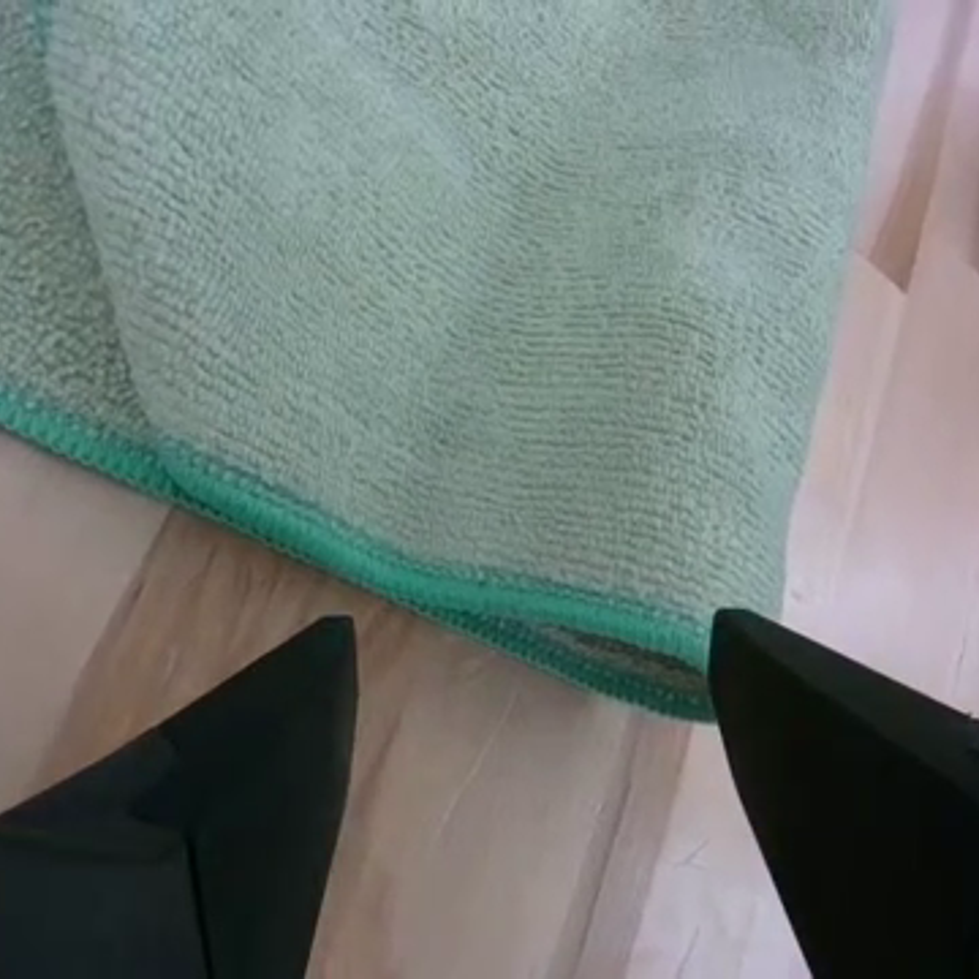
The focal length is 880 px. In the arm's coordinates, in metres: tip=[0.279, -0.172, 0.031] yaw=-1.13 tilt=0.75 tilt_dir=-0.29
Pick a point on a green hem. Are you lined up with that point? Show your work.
Green hem: pixel (474, 599)
Where the gripper would land if it went straight down: (387, 654)
Gap right in the picture ≈ 0.006 m
Gap up in the picture ≈ 0.008 m
Picture right, in the arm's axes = (cos(yaw), sin(yaw)) = (cos(-1.13), sin(-1.13)) = (0.427, -0.904)
Picture up, in the arm's axes = (-sin(yaw), cos(yaw)) = (0.904, 0.427)
Move = gap right × picture right + gap up × picture up = 0.006 × (0.427, -0.904) + 0.008 × (0.904, 0.427) = (0.010, -0.002) m
New position = tip + move = (0.279, -0.172) + (0.010, -0.002) = (0.289, -0.174) m
Length of the move = √(0.010² + (-0.002)²) = 0.010 m
Lined up (within 0.02 m)? 0.010 < 0.02, so yes
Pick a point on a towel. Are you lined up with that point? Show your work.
Towel: pixel (376, 262)
Where the gripper would land if it went straight down: (387, 654)
Gap right in the picture ≈ -0.008 m
Gap up in the picture ≈ 0.061 m
Picture right, in the arm's axes = (cos(yaw), sin(yaw)) = (cos(-1.13), sin(-1.13)) = (0.427, -0.904)
Picture up, in the arm's axes = (-sin(yaw), cos(yaw)) = (0.904, 0.427)
Move = gap right × picture right + gap up × picture up = -0.008 × (0.427, -0.904) + 0.061 × (0.904, 0.427) = (0.052, 0.033) m
New position = tip + move = (0.279, -0.172) + (0.052, 0.033) = (0.331, -0.139) m
Length of the move = √(0.052² + 0.033²) = 0.062 m
Lined up (within 0.02 m)? 0.062 ≥ 0.02, so no
